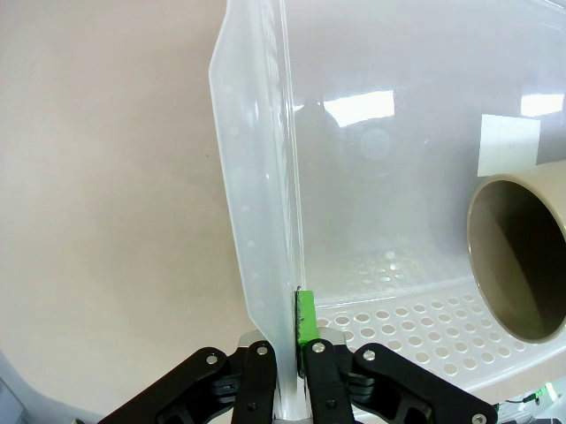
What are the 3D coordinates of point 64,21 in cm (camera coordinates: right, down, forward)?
(-15.3, -14.2, 16.3)

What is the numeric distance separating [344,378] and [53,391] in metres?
0.436

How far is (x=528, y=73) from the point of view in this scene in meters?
0.167

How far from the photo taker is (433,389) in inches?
3.11

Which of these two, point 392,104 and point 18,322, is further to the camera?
point 18,322

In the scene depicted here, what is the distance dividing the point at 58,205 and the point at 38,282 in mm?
94

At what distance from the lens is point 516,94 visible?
0.173 m

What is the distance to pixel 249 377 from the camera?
0.298 ft

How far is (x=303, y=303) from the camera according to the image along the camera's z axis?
0.128m

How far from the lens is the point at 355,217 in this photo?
0.223 m

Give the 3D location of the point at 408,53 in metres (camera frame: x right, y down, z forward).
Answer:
(0.086, -0.107, 0.177)

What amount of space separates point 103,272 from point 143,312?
4.9 centimetres

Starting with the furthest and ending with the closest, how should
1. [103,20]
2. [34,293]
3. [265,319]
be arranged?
[34,293], [103,20], [265,319]

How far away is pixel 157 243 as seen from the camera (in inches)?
9.07

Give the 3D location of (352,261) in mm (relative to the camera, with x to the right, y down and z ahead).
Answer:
(57, 32, 236)

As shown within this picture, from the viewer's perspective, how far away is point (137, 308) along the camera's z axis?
0.254 m

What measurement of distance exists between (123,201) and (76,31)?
13.3 centimetres

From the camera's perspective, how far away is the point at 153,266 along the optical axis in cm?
23.8

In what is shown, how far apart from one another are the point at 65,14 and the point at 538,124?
363mm

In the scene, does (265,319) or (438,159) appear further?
(438,159)

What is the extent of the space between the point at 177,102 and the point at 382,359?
0.184m

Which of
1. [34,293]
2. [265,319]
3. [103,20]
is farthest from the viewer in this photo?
[34,293]

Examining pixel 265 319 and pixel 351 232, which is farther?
pixel 351 232
